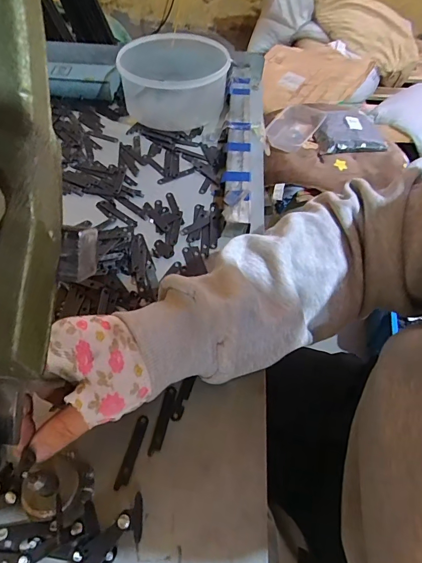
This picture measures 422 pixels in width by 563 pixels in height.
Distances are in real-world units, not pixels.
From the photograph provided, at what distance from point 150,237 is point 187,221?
0.046 meters

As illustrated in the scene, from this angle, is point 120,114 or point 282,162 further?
point 282,162

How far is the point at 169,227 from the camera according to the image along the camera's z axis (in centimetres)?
41.2

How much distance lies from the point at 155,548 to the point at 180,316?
0.156m

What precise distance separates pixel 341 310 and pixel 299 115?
0.875m

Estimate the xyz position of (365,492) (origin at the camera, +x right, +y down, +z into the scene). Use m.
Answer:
(0.117, 0.161, 0.294)

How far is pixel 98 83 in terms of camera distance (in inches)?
21.38

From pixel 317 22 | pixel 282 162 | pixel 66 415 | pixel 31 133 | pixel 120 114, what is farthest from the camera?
pixel 317 22

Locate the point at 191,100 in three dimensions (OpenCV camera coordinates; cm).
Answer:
(-3.0, -26.9, 56.2)

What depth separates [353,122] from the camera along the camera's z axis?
38.73 inches

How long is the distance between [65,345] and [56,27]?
1.444 m

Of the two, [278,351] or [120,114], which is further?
[120,114]

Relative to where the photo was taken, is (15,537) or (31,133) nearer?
(31,133)

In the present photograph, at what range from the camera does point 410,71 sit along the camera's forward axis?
191.7 cm

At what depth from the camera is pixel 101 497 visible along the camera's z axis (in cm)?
26.6

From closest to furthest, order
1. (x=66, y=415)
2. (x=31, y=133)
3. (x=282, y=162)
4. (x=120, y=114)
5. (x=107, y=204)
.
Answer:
(x=31, y=133) → (x=66, y=415) → (x=107, y=204) → (x=120, y=114) → (x=282, y=162)

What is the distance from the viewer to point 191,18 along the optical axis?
7.942 feet

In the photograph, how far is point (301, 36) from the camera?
6.608 ft

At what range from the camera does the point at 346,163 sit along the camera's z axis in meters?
0.945

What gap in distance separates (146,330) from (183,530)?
0.460ft

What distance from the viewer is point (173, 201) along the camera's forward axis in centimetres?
43.5

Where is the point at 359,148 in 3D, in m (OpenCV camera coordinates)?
(0.376, -0.337, 0.977)
